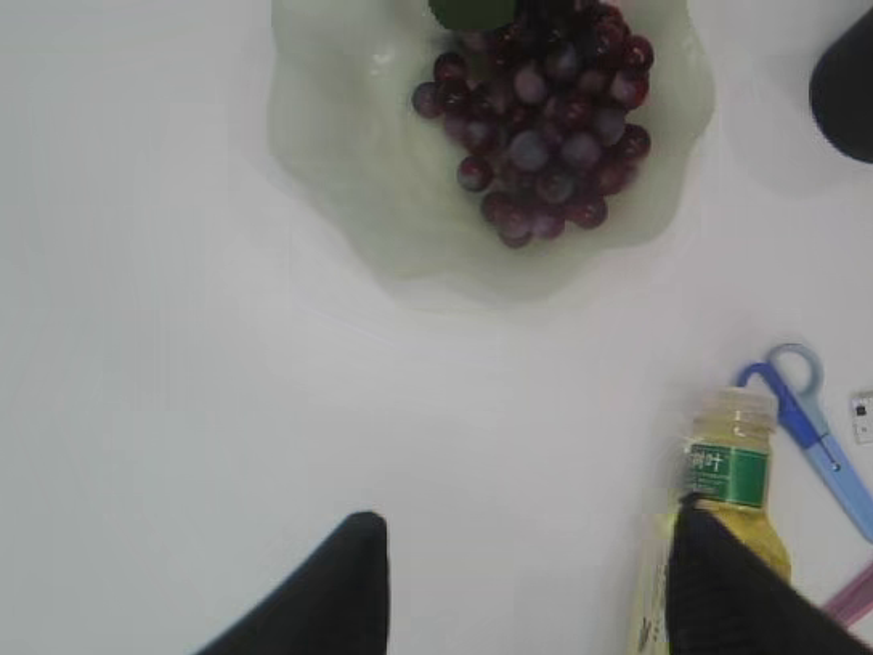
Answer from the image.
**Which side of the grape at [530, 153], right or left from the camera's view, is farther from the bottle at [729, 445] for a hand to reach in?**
Left

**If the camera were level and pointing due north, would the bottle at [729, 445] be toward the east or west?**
East

